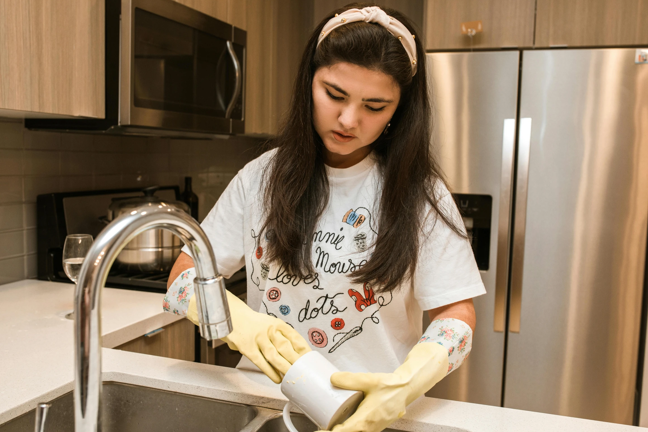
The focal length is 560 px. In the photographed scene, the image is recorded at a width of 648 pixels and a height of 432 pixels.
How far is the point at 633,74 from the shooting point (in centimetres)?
175

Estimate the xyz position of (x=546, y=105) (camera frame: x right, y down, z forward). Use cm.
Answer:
(72, -36, 181)

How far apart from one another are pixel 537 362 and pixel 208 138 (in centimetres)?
138

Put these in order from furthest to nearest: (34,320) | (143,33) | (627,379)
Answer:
1. (627,379)
2. (143,33)
3. (34,320)

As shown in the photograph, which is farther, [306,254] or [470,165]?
[470,165]

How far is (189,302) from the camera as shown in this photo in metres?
0.92

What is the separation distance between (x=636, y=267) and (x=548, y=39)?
2.73 ft

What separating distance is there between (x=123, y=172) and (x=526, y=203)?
1427 mm

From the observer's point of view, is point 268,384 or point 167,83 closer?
point 268,384

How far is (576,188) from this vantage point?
5.93ft

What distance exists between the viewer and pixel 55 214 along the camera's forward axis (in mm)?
1698

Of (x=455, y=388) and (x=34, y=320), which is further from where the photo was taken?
(x=455, y=388)

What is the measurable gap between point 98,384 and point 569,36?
196 centimetres

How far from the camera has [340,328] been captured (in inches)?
40.7

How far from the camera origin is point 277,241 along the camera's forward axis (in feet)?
3.36

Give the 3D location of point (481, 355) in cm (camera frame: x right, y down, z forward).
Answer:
(54, 48, 190)

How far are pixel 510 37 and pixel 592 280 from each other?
0.88 m

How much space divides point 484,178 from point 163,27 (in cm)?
111

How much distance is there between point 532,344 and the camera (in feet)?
6.14

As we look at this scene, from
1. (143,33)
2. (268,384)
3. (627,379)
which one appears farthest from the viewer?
(627,379)

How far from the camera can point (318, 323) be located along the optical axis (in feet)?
3.40

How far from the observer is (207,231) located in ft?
3.66

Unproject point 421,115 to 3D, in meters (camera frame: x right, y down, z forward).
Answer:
(0.18, -0.19, 1.05)
